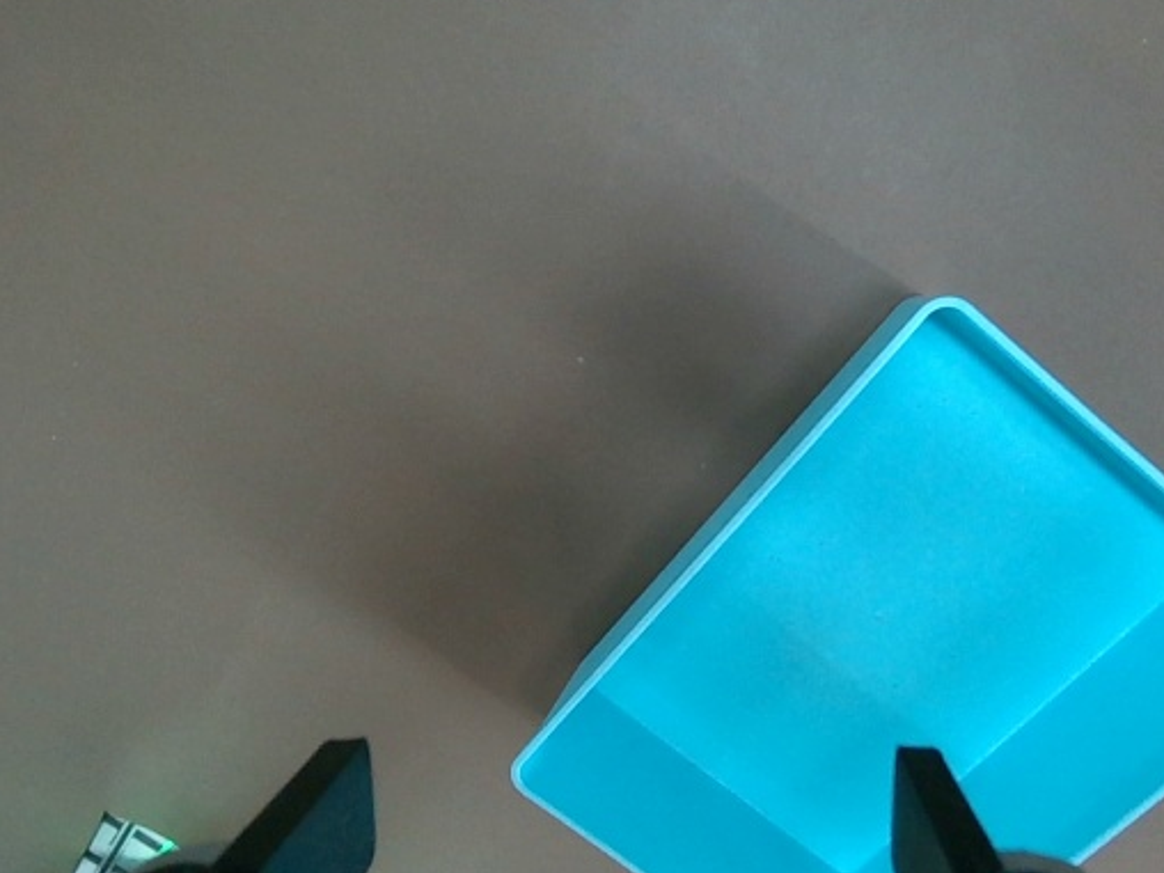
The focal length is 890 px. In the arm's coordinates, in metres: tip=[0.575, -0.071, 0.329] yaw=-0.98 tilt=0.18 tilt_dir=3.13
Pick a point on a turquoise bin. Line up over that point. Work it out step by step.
Turquoise bin: at (952, 567)
Where the gripper would land: (735, 396)
Offset right in the image: about 0.121 m
Offset up in the image: about -0.097 m
Image right, in the arm's axes = (cos(yaw), sin(yaw)) = (cos(-0.98), sin(-0.98)) = (0.557, -0.830)
Image up, in the arm's axes = (-sin(yaw), cos(yaw)) = (0.830, 0.557)
Move = offset right * image right + offset up * image up = 0.121 * (0.557, -0.830) + (-0.097) * (0.830, 0.557) = (-0.013, -0.154) m
Target = tip + move = (0.575, -0.071) + (-0.013, -0.154) = (0.562, -0.225) m
Length of the move = sqrt((-0.013)^2 + (-0.154)^2) = 0.155 m
Lined up before the move (within 0.02 m)? 0.155 >= 0.02, so no
